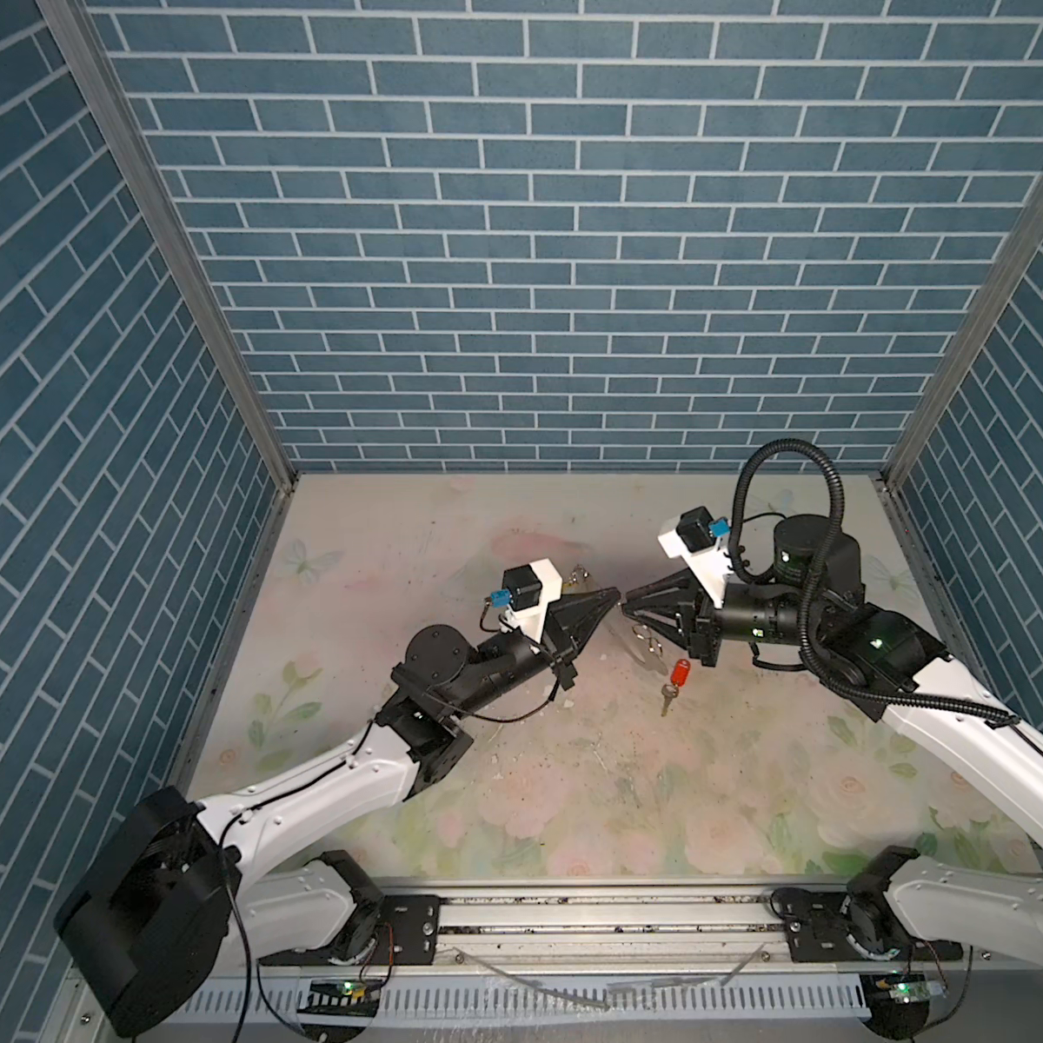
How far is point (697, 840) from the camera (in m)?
0.82
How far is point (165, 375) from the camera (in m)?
0.90
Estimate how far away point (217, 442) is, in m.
1.05
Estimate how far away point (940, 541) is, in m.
1.14
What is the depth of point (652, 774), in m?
0.88
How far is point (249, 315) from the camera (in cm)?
100.4
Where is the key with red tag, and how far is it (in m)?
(679, 676), 0.966 m
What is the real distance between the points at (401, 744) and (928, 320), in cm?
99.6
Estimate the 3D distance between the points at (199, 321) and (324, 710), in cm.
62.2
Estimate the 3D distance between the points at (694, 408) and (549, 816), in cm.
71.8
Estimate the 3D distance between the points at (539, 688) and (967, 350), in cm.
88.3
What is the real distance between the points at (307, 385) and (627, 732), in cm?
78.8
